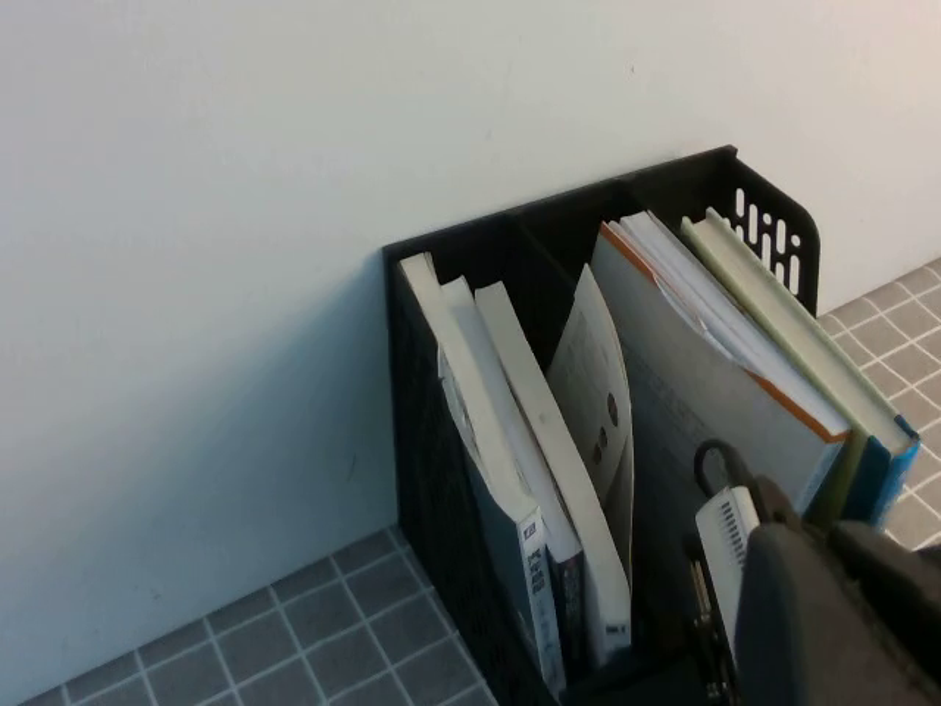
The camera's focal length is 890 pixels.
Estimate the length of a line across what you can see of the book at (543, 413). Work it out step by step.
True span ≈ 21.7 cm
Edge pixels: (502, 284), (619, 650)
Span in the image = √((619 - 502)² + (650 - 284)²) = 384 px
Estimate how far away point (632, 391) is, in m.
0.61
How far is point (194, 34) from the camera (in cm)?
39.0
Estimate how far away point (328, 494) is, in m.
0.65
